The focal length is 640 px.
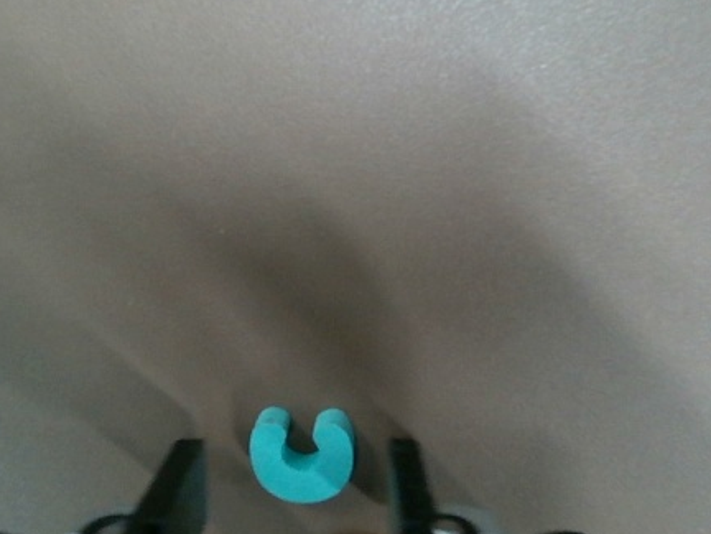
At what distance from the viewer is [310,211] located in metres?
0.141

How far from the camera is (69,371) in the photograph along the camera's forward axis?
0.512ft

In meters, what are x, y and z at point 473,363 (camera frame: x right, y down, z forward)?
(0.027, 0.022, 0.149)

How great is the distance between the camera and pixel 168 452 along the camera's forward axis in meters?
0.161

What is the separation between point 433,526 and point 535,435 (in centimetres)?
4.4

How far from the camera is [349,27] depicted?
0.130 meters

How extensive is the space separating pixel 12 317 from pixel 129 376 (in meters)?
0.032

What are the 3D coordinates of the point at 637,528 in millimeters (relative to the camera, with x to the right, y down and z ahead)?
(68, 63, 158)

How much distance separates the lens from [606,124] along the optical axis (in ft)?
0.433

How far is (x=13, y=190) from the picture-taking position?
0.473 feet

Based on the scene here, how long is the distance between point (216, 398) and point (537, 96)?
0.331ft

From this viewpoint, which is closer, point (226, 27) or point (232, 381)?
point (226, 27)

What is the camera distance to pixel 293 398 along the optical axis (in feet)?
0.506

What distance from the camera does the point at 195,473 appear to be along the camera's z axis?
0.154m

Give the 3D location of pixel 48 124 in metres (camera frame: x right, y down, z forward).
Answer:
(-0.069, -0.032, 0.139)

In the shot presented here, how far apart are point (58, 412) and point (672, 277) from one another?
0.149m

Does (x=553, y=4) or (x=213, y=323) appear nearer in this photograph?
(x=553, y=4)

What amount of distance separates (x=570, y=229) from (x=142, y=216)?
0.312ft

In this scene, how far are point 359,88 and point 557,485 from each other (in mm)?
104

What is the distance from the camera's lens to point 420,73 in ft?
0.431
